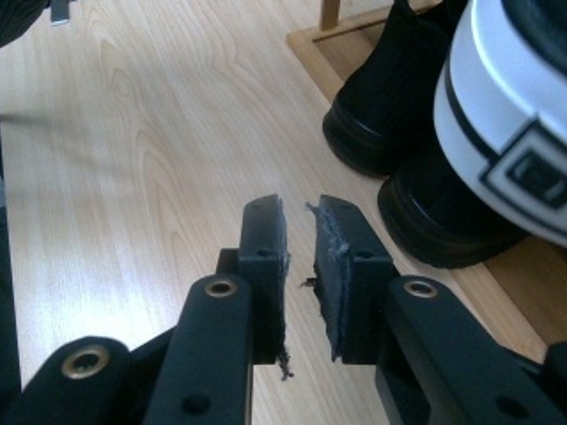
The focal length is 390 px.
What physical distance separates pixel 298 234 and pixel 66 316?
18.0 centimetres

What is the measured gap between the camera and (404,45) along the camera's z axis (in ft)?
0.799

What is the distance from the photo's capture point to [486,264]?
28.5 cm

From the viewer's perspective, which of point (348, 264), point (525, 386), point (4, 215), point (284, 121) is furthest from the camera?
point (4, 215)

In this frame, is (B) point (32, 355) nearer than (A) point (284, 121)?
Yes

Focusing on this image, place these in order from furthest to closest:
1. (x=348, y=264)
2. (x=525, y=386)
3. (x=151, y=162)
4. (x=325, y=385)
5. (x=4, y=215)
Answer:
(x=4, y=215), (x=151, y=162), (x=325, y=385), (x=348, y=264), (x=525, y=386)

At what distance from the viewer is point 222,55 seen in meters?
0.412

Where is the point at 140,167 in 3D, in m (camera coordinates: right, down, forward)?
(-0.127, -0.040, 0.334)

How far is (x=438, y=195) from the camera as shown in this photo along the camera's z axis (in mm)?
243

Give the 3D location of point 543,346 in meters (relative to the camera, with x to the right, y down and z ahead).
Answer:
(0.167, 0.086, 0.257)

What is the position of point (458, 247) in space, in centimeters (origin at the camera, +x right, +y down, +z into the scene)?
(11.2, 2.2, 25.6)

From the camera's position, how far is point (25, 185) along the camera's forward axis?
1.056 feet

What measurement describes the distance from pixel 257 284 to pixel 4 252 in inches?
14.95

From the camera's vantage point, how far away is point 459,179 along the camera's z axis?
23.1 centimetres

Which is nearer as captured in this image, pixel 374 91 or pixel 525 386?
pixel 525 386

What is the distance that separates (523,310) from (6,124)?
0.466 m

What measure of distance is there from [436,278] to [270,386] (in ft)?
0.458

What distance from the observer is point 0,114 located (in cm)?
36.4

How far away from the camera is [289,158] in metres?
0.341

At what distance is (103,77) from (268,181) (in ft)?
0.724

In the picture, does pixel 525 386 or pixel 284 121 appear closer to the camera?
pixel 525 386

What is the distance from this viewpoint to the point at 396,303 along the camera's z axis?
0.071m

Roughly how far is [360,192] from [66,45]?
36.6 cm
